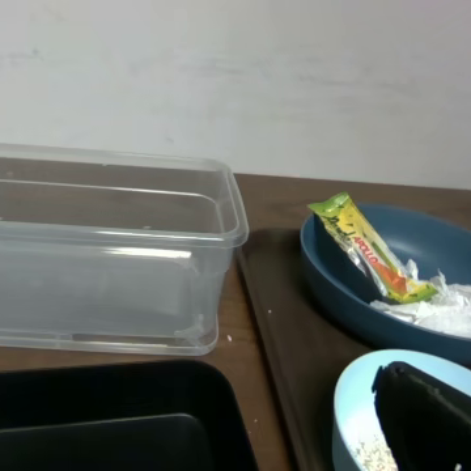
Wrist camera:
How far left or right of the fingertips is the white tissue? Report lengths in centimeters. Digits only. Count left as positive.
-23.4
How much left-right adjustment before the fingers are lined up with the bowl at (425, 240)? Report lengths in centimeters. Digits only. Positive means left.
-25.2
From the fingertips, how far forward (along the gripper axis) is the white tissue? Report lengths in centimeters. Digits only.
20.6
Aligning with the black tray at (138, 416). Lateral correction? Vertical correction? Report lengths in centimeters. Digits only. Use signs: + is left and up.
2.5, -14.7
How far is the bowl at (425, 240) from where the picture was taken? Report lengths in centimeters. Digits only.
42.9
How far does the TCP still need to travel forward to reach the level of the black tray at (138, 416)? Report lengths in centimeters. Digits only.
11.9
